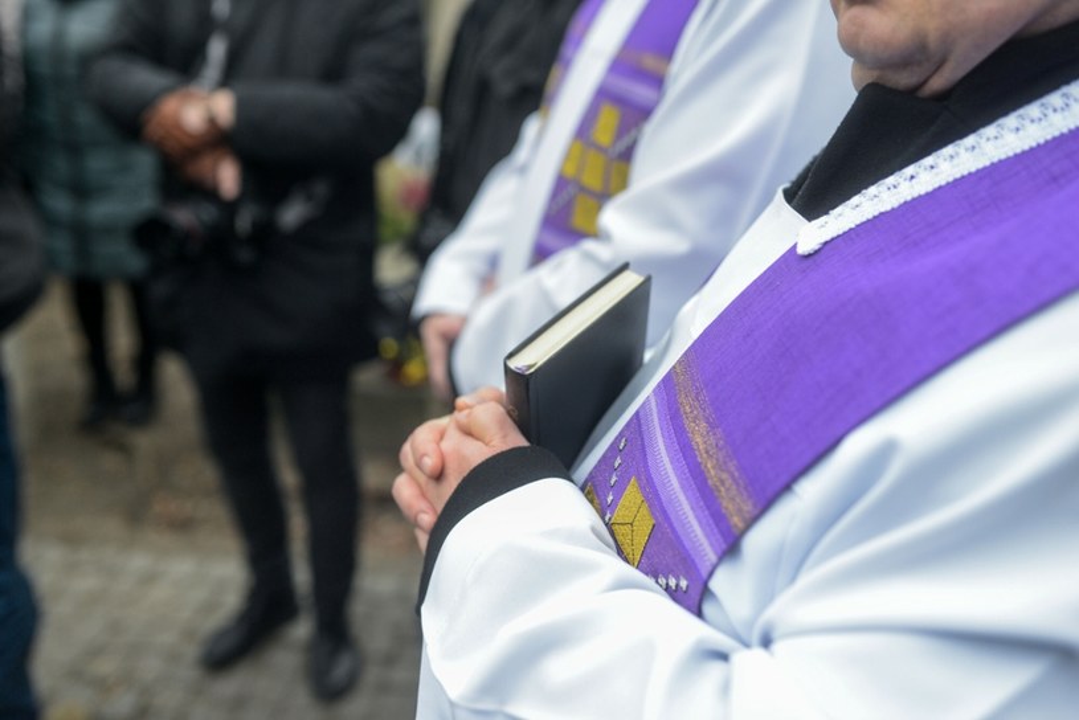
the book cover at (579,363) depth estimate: 1.39 meters.
